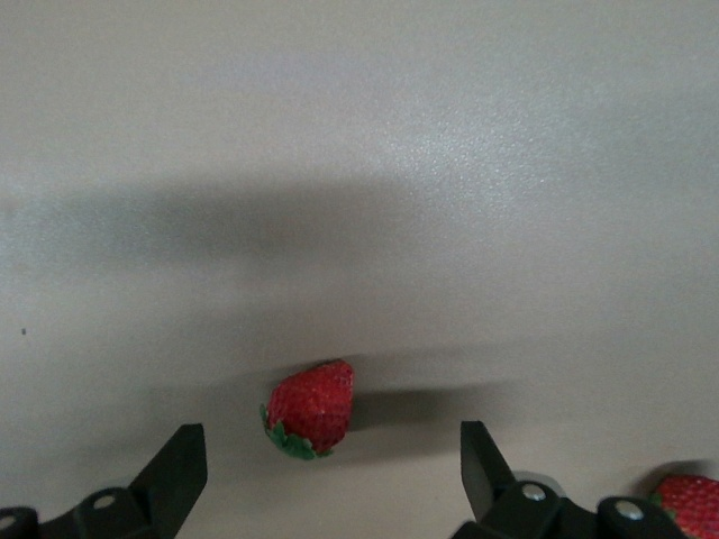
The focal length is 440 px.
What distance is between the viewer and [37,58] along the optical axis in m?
0.146

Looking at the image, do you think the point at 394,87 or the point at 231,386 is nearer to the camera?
the point at 394,87

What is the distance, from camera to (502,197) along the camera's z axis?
0.513ft

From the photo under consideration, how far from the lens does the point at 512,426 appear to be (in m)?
0.174

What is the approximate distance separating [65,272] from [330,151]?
10.9 cm

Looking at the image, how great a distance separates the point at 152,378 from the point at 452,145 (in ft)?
0.472

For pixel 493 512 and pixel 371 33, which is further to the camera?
pixel 371 33

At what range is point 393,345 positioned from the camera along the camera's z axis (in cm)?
16.8

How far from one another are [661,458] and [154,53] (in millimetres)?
246

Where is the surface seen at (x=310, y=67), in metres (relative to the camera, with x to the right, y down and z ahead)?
(-0.018, -0.069, 0.147)

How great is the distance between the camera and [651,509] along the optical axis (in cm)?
9.4

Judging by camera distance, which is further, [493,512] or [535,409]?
[535,409]

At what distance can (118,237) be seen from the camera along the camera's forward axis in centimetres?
15.8

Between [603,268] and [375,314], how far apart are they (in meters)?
0.087

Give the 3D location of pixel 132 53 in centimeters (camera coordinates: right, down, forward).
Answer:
(-7.8, -7.4, 14.6)

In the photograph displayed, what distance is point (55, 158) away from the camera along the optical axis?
0.152 meters

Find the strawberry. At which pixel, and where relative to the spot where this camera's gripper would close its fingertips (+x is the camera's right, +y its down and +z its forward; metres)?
(310, 408), offset (-0.008, -0.010, -0.007)

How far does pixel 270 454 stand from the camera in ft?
0.584
